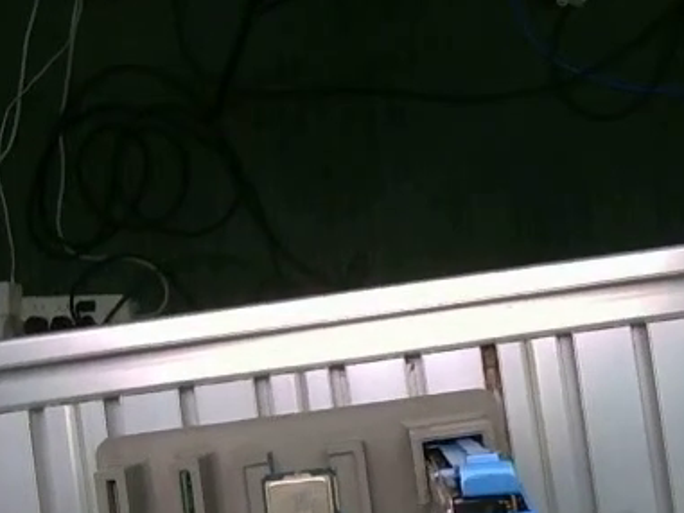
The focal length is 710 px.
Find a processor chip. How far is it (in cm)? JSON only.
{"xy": [298, 499], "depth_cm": 34.7}
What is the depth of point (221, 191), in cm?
121.3
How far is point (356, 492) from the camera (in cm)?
35.1
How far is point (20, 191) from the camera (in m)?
1.223
